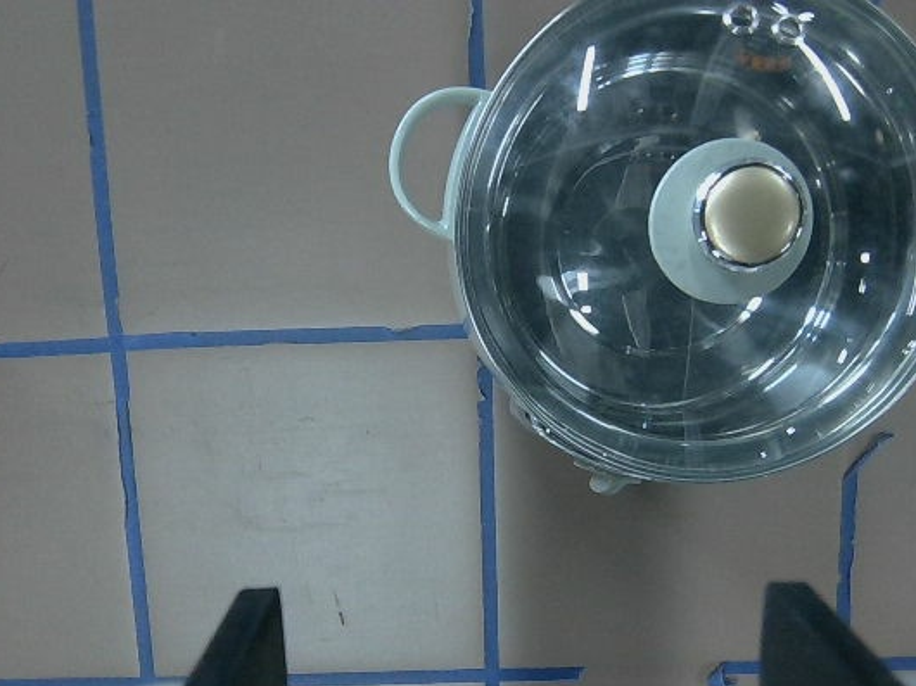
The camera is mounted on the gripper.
Measure the gap from the fingertips to the lid.
=> 21.0 centimetres.
